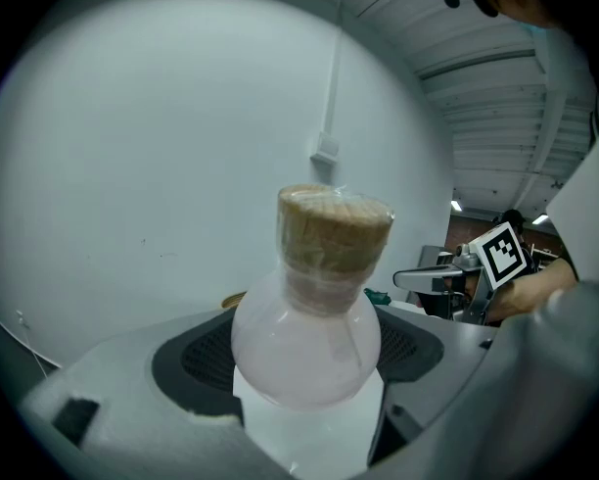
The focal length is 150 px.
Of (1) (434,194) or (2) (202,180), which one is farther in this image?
(1) (434,194)

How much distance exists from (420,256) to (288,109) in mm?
1361

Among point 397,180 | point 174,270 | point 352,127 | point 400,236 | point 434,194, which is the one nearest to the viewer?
point 174,270

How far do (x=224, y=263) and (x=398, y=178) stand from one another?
0.940 m

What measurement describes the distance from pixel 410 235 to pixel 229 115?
3.817 feet

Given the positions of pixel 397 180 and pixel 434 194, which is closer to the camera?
pixel 397 180

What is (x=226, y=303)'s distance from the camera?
1.268 feet

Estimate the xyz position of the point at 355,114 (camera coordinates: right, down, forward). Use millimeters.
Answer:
(242, -549, 499)

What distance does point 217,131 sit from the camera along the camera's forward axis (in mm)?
330

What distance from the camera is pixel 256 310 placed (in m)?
0.065

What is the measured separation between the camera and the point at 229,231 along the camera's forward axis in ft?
1.355

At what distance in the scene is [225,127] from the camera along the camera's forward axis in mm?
336

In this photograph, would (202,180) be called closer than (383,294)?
Yes

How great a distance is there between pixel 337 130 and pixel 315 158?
0.172 metres

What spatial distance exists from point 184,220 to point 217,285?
219 mm

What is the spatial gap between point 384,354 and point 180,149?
21.01 inches

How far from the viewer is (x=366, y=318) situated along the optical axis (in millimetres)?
64

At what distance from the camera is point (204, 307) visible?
41.9 centimetres

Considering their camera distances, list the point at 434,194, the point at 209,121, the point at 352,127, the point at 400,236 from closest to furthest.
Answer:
the point at 209,121 < the point at 352,127 < the point at 400,236 < the point at 434,194

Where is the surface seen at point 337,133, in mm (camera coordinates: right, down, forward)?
(144, -412, 486)

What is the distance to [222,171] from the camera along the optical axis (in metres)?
0.367

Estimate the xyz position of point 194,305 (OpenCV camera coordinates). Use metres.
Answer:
(-0.342, 0.212, 0.404)

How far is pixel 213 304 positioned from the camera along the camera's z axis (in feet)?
1.417
